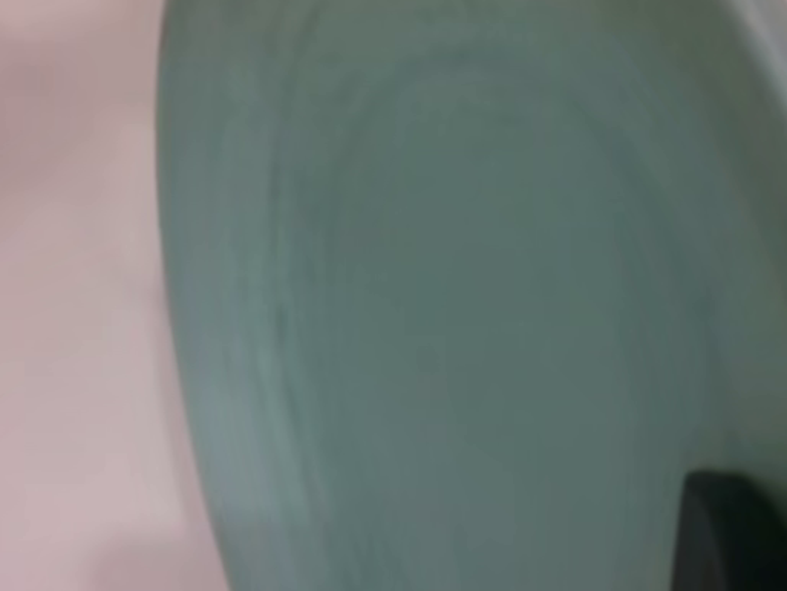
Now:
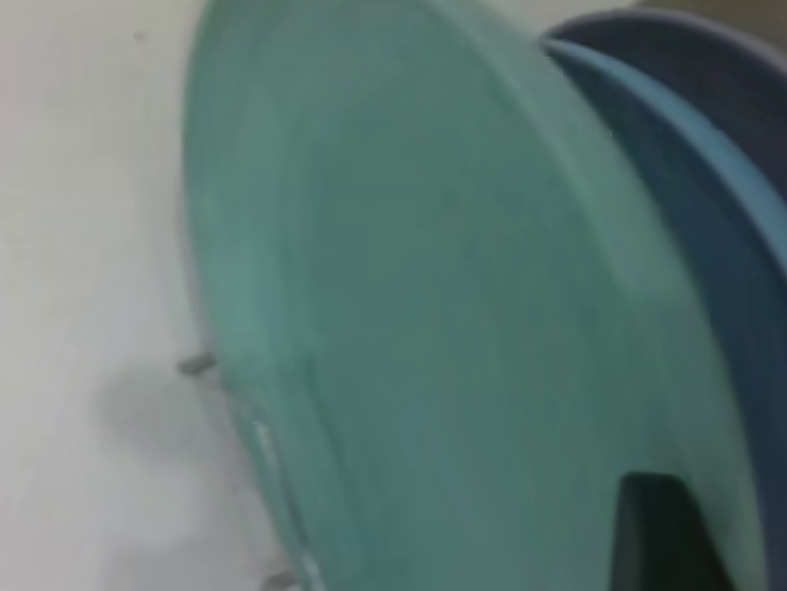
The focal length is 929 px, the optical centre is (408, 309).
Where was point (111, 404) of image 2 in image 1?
out of view
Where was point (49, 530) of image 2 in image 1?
out of view
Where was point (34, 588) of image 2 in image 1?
out of view
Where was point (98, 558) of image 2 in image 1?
out of view
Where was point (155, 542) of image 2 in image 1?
out of view
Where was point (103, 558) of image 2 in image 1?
out of view
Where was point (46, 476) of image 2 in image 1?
out of view
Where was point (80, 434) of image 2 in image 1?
out of view
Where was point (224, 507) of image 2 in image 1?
out of view
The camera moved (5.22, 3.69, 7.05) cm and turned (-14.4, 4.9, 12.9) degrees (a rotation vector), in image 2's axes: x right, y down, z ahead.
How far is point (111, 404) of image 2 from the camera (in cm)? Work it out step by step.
Same point in image 1: out of view, so can't triangulate
Estimated depth ≈ 33.1 cm
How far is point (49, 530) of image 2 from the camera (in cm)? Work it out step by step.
Same point in image 1: out of view, so can't triangulate
Estimated depth ≈ 32.1 cm
